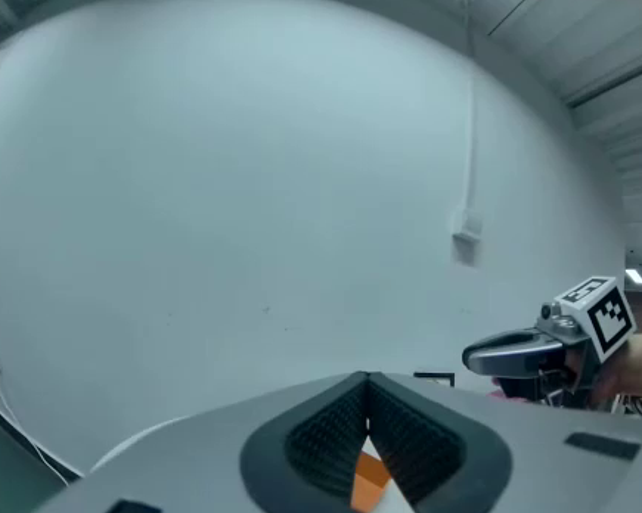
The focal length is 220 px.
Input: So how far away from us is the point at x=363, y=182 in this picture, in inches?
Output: 23.5
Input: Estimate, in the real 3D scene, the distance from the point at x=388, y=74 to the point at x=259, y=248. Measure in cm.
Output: 72.8
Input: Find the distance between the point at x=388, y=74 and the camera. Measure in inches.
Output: 25.0
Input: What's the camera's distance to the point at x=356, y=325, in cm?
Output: 56.7
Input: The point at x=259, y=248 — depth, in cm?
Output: 55.7
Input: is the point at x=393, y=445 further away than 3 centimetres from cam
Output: yep
